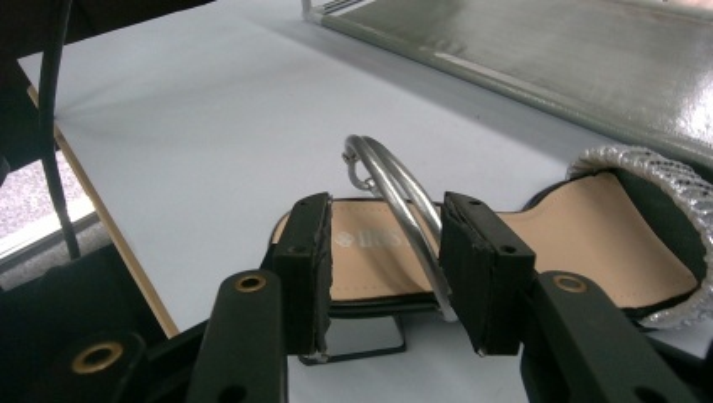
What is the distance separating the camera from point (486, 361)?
0.529 ft

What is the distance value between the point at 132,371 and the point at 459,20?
437mm

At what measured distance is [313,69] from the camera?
13.79 inches

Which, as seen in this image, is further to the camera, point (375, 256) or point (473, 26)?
point (473, 26)

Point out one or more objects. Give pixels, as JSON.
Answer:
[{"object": "black sandal", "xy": [540, 244]}]

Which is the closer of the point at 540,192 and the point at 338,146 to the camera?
the point at 540,192

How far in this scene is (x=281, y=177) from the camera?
9.87 inches

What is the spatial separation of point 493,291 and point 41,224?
5.078 feet

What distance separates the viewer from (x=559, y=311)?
0.06 m

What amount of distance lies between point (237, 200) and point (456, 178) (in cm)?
14.3

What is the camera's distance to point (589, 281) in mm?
71

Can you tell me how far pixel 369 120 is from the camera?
0.946 feet

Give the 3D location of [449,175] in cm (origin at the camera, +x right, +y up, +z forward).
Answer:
(6.2, 1.7, 24.1)

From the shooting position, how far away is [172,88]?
1.126ft

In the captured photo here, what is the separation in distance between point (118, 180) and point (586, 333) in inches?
11.53

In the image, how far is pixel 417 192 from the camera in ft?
0.34

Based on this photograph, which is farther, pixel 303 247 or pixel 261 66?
pixel 261 66

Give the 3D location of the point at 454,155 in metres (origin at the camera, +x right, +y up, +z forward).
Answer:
(0.069, 0.032, 0.253)
